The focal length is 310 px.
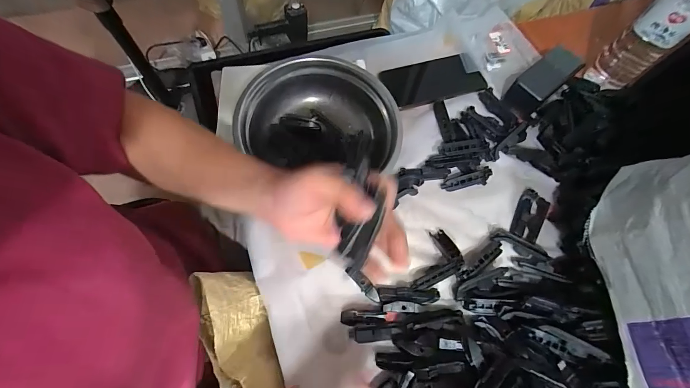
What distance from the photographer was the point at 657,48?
1.509 ft

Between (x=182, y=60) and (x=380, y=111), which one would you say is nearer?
(x=380, y=111)

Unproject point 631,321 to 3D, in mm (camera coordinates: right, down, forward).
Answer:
(263, 116, 288)

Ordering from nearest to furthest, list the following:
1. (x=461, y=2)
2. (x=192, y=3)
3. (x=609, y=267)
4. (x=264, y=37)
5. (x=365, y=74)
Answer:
(x=609, y=267)
(x=365, y=74)
(x=461, y=2)
(x=264, y=37)
(x=192, y=3)

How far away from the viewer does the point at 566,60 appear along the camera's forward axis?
490mm

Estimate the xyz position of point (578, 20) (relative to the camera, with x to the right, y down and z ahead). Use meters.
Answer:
(0.431, -0.320, 0.580)

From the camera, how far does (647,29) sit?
0.436 metres

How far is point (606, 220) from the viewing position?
0.342m

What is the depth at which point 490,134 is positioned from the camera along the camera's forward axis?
0.477 meters

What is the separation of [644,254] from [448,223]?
192mm

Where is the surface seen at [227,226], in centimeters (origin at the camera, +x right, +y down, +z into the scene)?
(-17.6, 4.8, 47.2)

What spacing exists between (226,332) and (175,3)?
1532 millimetres

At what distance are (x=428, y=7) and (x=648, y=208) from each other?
0.967 m

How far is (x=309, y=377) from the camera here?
0.321 meters

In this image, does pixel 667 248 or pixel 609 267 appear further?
pixel 609 267

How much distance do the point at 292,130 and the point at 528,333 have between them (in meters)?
0.369

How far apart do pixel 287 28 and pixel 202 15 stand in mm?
517

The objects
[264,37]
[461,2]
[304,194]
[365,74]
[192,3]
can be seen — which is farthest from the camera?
[192,3]

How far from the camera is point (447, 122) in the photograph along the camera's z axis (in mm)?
482

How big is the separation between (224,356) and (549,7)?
961mm

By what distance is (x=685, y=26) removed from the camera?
16.43 inches

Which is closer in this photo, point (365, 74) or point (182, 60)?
point (365, 74)

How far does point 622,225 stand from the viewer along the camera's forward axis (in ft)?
1.059
